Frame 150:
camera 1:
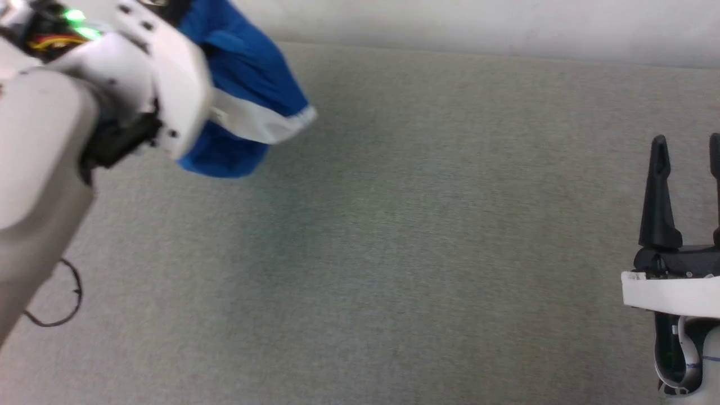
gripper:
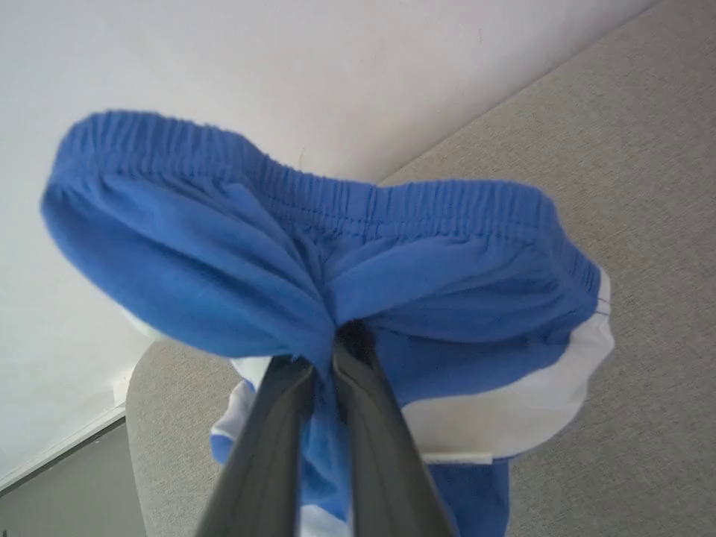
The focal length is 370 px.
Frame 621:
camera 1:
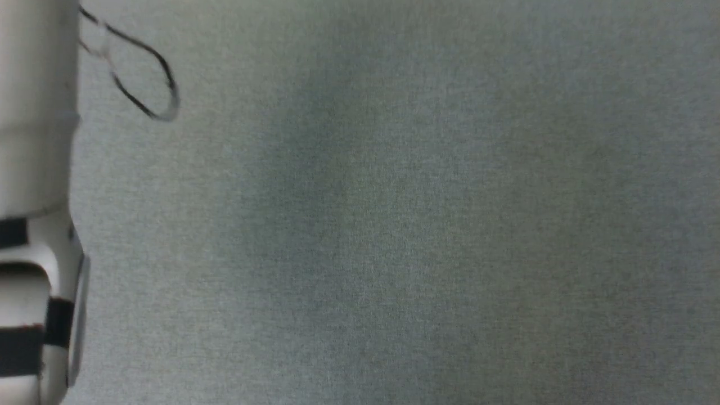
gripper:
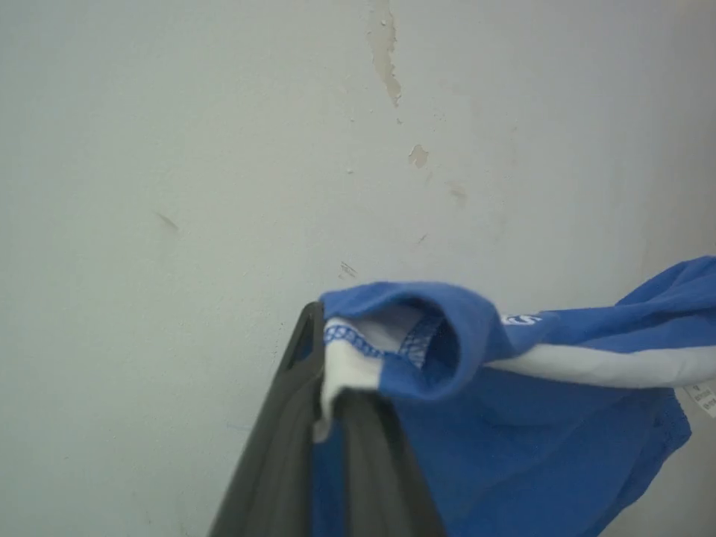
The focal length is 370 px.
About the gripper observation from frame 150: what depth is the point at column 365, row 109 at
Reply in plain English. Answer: From where the picture was taken, the point at column 365, row 109 is about 0.390 meters away.
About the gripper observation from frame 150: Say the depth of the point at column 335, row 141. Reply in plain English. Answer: The depth of the point at column 335, row 141 is 0.413 meters.
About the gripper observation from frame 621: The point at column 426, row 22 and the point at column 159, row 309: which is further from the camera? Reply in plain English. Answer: Checking the point at column 426, row 22 against the point at column 159, row 309, the farther from the camera turns out to be the point at column 426, row 22.
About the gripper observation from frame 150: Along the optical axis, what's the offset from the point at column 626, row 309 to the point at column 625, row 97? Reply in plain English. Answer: The point at column 625, row 97 is farther from the camera than the point at column 626, row 309 by 0.060 meters.
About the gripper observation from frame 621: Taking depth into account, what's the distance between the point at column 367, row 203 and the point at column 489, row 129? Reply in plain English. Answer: The 3D distance between the point at column 367, row 203 and the point at column 489, row 129 comes to 0.130 meters.
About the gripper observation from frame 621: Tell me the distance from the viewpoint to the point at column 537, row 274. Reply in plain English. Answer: The depth at the point at column 537, row 274 is 0.346 meters.
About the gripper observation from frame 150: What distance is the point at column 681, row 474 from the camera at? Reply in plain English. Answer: The range from the camera to the point at column 681, row 474 is 0.215 meters.
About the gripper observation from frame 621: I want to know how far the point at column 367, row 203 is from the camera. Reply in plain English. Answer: Seen from the camera, the point at column 367, row 203 lies at a depth of 0.283 meters.
